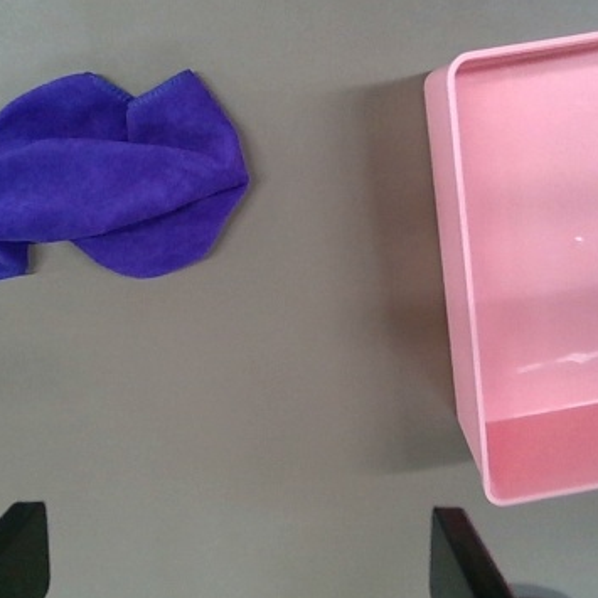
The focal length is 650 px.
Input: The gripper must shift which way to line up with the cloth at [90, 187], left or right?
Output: Left
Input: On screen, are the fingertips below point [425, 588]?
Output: No
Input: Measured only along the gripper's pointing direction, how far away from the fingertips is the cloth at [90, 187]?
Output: Approximately 12.3 in
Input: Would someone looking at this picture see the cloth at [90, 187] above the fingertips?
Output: Yes
